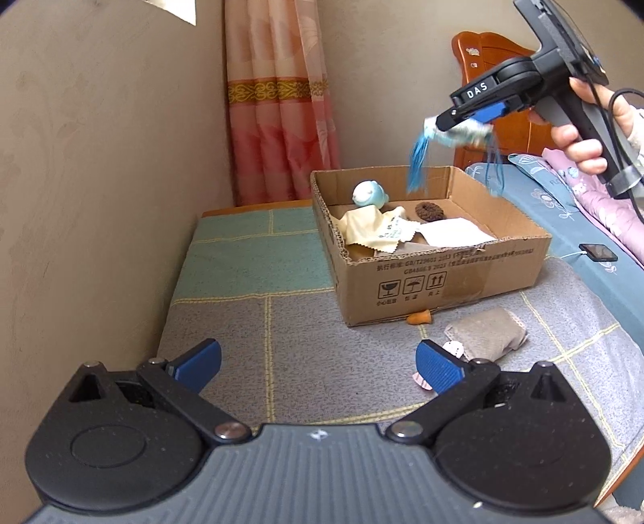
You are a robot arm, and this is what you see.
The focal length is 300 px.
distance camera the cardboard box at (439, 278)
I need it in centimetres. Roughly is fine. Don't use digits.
twenty-six centimetres
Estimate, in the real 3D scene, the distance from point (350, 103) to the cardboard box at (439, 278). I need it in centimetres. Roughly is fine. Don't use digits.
one hundred nine centimetres
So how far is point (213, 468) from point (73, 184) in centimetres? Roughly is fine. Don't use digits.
twenty-two centimetres
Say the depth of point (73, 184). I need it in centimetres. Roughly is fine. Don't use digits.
sixteen centimetres
